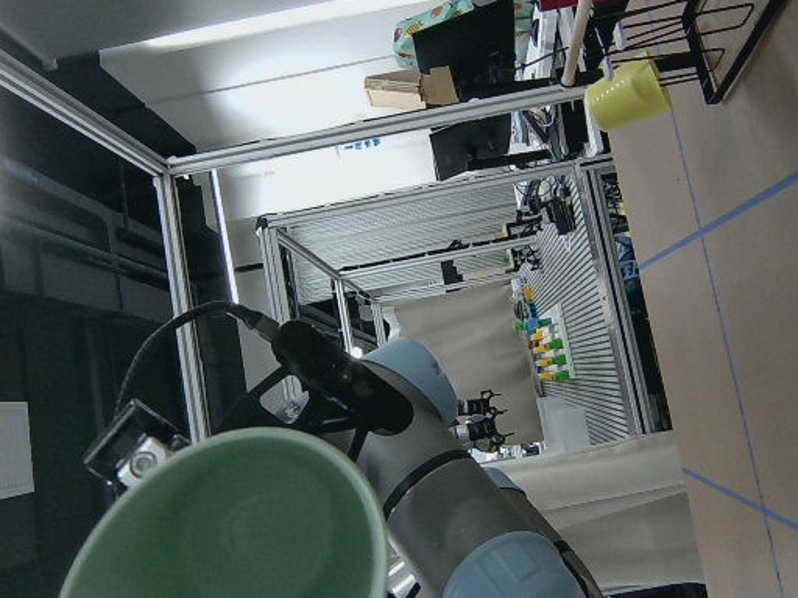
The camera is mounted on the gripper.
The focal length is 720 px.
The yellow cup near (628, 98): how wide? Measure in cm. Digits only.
8.0

